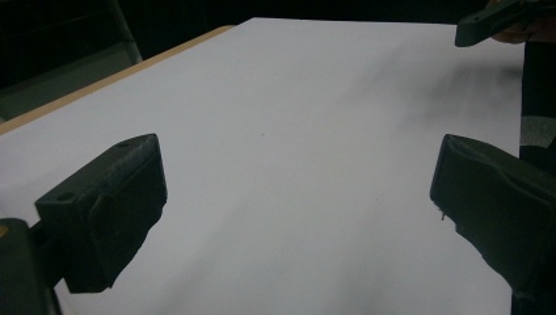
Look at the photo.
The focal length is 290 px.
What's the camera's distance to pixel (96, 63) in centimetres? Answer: roughly 158.9 cm
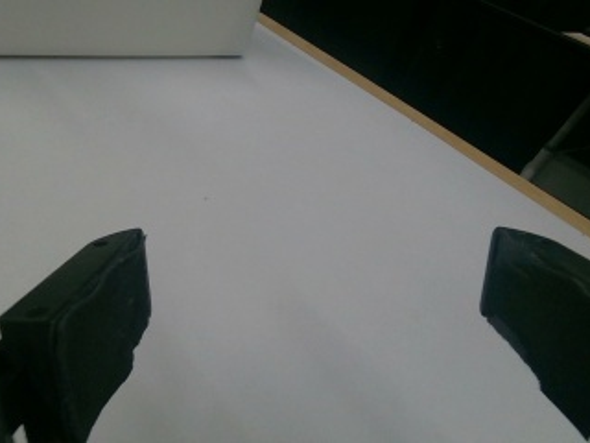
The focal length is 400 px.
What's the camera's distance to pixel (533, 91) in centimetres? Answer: roughly 154.8 cm
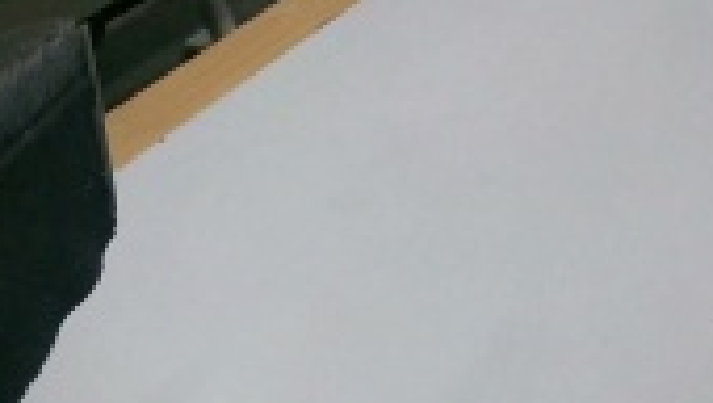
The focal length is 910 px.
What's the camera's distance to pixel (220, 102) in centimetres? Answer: roughly 49.6 cm
